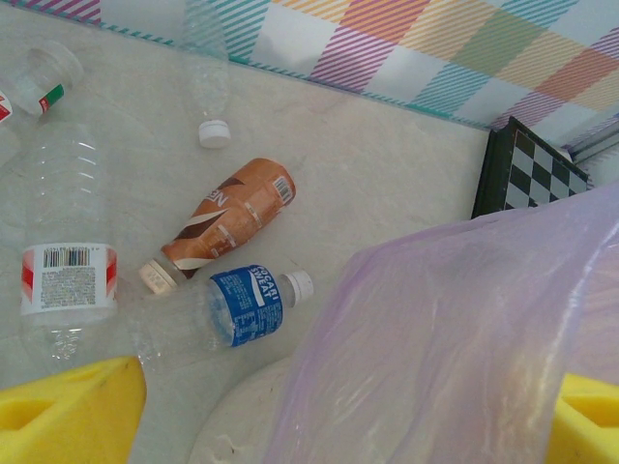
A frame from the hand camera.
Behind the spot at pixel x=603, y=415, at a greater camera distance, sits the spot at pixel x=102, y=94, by 320 mm.
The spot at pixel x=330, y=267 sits 425 mm from the camera.
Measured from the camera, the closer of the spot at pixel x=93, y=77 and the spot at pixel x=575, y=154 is the spot at pixel x=93, y=77.
